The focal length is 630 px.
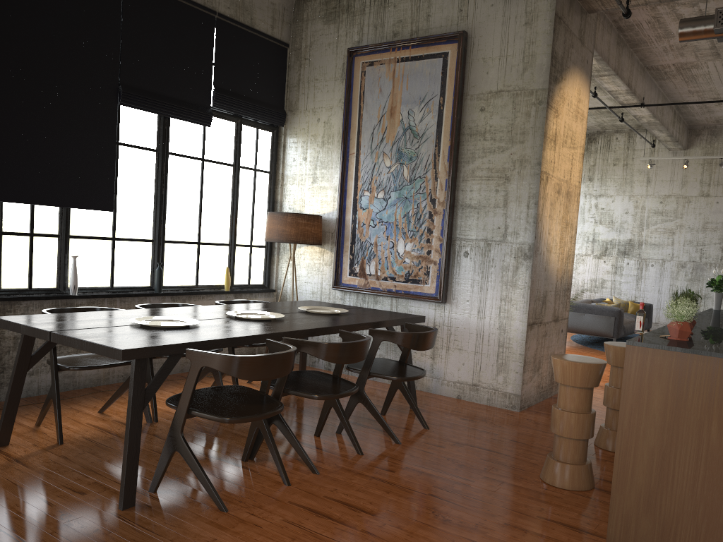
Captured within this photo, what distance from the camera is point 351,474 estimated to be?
470cm

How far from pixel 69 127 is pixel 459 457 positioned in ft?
16.1

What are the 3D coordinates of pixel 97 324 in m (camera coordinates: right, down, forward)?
(-1.96, 0.25, 4.64)

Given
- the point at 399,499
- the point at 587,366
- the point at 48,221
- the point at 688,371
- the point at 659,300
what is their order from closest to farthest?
1. the point at 688,371
2. the point at 399,499
3. the point at 587,366
4. the point at 48,221
5. the point at 659,300

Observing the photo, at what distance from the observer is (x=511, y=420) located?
6524mm

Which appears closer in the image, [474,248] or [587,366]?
[587,366]

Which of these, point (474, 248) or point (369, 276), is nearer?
point (474, 248)

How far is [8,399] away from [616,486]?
434 centimetres

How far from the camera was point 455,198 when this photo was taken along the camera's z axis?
7.30m

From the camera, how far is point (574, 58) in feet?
23.7

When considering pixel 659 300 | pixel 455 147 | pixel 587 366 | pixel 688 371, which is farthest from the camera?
pixel 659 300

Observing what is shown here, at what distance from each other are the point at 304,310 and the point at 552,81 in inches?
142

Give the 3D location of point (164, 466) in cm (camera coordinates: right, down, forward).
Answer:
(-129, 115, 408)

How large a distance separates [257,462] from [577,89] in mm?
5656

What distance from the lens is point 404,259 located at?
25.1ft

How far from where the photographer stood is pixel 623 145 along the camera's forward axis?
1672cm

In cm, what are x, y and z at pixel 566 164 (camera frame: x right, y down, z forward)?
(242, -150, 739)

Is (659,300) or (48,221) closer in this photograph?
(48,221)

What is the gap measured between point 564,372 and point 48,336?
12.0 feet

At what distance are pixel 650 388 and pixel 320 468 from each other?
2.42 m

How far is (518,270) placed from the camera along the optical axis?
688cm

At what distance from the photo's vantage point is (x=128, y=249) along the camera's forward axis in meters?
7.03

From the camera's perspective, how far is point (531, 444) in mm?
5740
